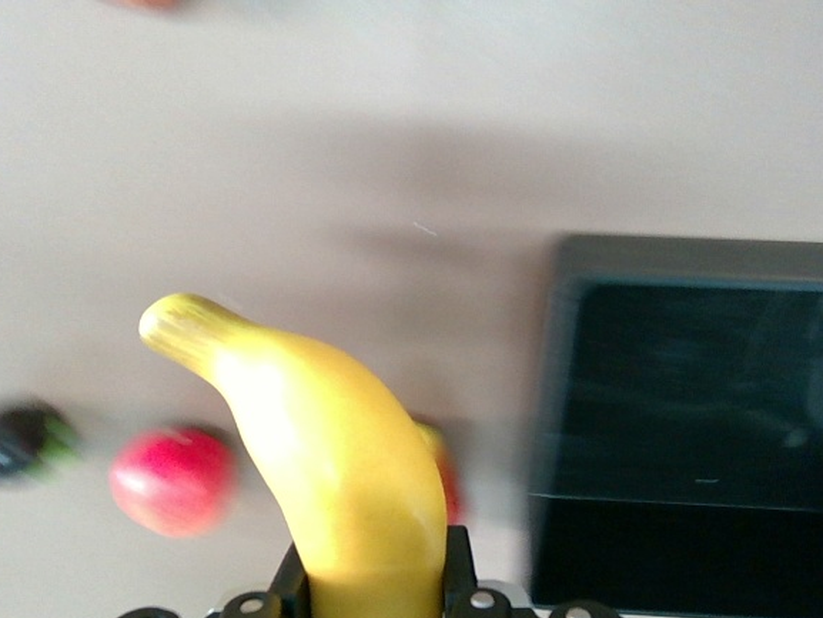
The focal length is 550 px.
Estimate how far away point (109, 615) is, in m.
0.563
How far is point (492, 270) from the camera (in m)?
0.364
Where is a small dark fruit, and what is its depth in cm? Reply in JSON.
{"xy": [13, 444], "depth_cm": 40.2}
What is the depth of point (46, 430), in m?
0.421
